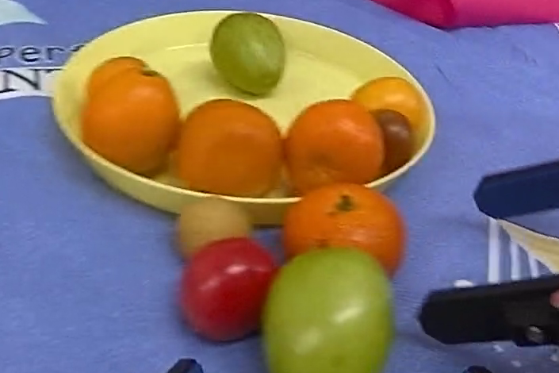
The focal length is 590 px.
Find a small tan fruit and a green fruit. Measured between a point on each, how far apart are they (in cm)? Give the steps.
Small tan fruit: at (213, 225), depth ≈ 19.2 cm
Green fruit: at (246, 52), depth ≈ 28.9 cm
Gap in the image plane ≈ 8.9 cm
Depth gap = 28.9 − 19.2 = 9.7 cm
Straight-line distance = √(gap in the image plane² + depth gap²) = √(8.9² + 9.7²) = 13.2 cm
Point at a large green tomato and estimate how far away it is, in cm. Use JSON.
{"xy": [328, 332], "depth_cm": 14.9}
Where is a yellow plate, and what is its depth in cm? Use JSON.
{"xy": [348, 63], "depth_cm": 33.9}
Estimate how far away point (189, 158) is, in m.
0.22
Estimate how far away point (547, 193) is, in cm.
20.7
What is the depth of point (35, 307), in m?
0.17
